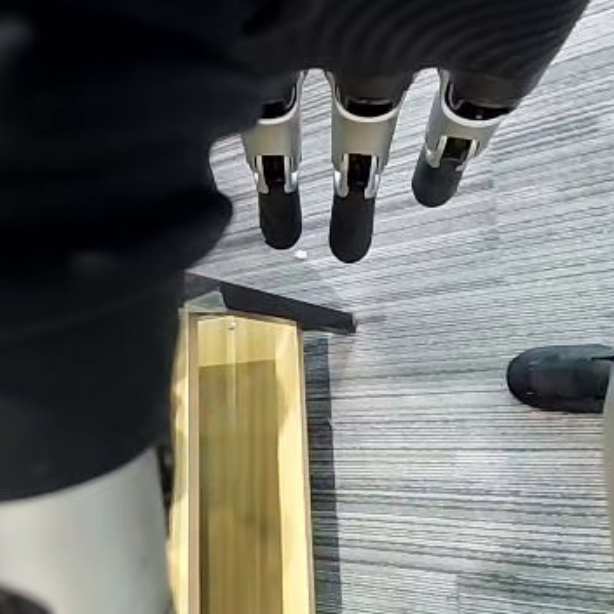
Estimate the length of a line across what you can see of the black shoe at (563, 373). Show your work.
True size ≈ 6.2 cm
Edges: (563, 346), (563, 410)
Size in the image = 410 - 346 = 64 px
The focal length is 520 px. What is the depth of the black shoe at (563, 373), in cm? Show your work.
Depth = focal length * true size / size in the image = 520 * 6.2 / 64 = 50.4 cm
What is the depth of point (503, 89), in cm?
10.2
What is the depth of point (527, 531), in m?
0.521
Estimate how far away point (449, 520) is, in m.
0.560
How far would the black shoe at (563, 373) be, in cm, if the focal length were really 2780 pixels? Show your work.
Depth = focal length * true size / size in the image = 2780 * 6.2 / 64 = 269.3 cm
